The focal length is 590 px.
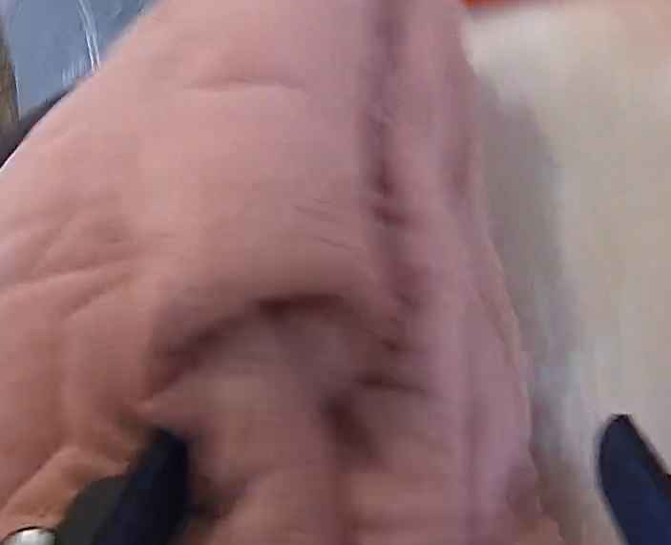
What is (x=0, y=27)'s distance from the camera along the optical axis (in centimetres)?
113.5

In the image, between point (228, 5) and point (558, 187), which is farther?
point (558, 187)

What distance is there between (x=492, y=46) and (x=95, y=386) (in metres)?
0.226

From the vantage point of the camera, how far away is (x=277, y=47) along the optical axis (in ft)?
0.419

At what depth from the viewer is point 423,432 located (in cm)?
10.0

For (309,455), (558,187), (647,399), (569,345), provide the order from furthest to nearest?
(558,187) > (569,345) > (647,399) > (309,455)

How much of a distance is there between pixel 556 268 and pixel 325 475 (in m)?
0.097

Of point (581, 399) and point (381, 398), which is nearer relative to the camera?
point (381, 398)

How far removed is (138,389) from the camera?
99mm

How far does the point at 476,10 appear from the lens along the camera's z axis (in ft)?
0.925

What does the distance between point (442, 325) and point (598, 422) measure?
2.03 inches

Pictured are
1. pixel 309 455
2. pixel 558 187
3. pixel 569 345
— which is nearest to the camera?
pixel 309 455

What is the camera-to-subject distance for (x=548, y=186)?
0.586 feet

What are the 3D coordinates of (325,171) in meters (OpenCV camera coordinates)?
(-0.002, -0.019, 0.108)

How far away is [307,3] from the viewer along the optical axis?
0.449ft

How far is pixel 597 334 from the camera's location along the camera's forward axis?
13.8 cm

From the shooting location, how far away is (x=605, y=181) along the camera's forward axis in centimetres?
16.5

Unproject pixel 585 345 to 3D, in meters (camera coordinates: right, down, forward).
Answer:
(0.063, 0.019, 0.139)

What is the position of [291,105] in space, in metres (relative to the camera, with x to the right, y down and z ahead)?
(-0.009, -0.034, 0.117)

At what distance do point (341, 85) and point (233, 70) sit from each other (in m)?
0.025

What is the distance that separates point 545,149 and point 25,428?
17.6cm

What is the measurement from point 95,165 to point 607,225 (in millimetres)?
140

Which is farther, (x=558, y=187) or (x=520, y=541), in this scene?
(x=558, y=187)
